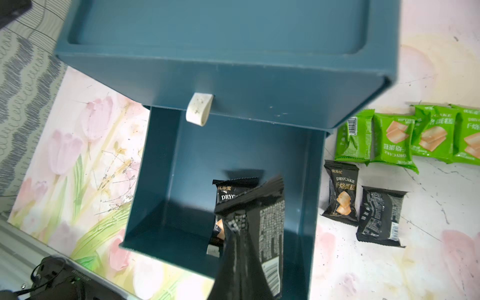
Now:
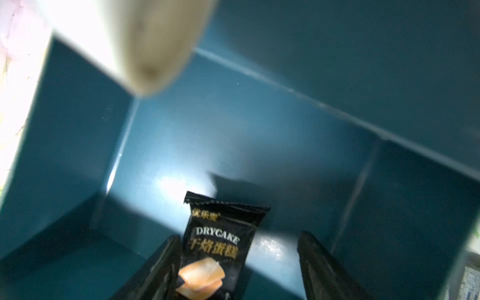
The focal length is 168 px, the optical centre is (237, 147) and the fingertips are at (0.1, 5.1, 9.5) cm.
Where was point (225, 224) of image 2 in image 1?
[236, 191]
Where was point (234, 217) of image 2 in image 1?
[240, 186]
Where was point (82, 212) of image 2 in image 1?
[157, 212]
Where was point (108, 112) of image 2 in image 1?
[164, 153]
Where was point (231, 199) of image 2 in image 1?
[237, 178]
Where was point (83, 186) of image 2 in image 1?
[157, 196]
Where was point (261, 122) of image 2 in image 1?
[245, 138]
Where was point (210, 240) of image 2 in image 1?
[229, 200]
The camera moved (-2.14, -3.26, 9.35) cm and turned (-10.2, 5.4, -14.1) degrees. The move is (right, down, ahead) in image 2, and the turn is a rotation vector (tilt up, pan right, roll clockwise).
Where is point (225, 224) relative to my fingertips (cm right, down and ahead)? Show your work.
Same point in image 1: (236, 191)
Lens distortion: small
Without the rotation = (236, 191) rotated by (10.2, -5.4, 14.1) degrees = (214, 157)
Disparity in y = 157 − 224 = -67 px
Pixels from centre = 157 − 147 = 10 px
Depth = (focal length × move down − pixels from centre × move ahead) / disparity = (168 × (-3.26) − 10 × 9.35) / (-67) = (-547.68 − 93.5) / (-67) = -641.18 / (-67) = 9.6 cm
Right of the camera ≈ -0.7 cm
Down from the camera ≈ 4.1 cm
From the fingertips = (right, down, depth) − fingertips = (-0.7, 4.1, 9.6) − (0.1, 5.1, 9.5) = (-0.8, -1.0, 0.1) cm
Would the fingertips close on that exact spot? yes
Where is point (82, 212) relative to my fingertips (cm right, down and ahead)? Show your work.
Same point in image 1: (157, 212)
Lens distortion: small
Without the rotation = (157, 212) rotated by (10.2, -5.4, 14.1) degrees = (130, 159)
Disparity in y = 159 − 212 = -53 px
Pixels from centre = 159 − 147 = 12 px
Depth = (focal length × move down − pixels from centre × move ahead) / disparity = (168 × (-3.26) − 12 × 9.35) / (-53) = (-547.68 − 112.2) / (-53) = -659.88 / (-53) = 12.5 cm
Right of the camera ≈ -11.6 cm
Down from the camera ≈ 4.5 cm
From the fingertips = (right, down, depth) − fingertips = (-11.6, 4.5, 12.5) − (0.1, 5.1, 9.5) = (-11.7, -0.6, 3.0) cm
Would the fingertips close on that exact spot? no
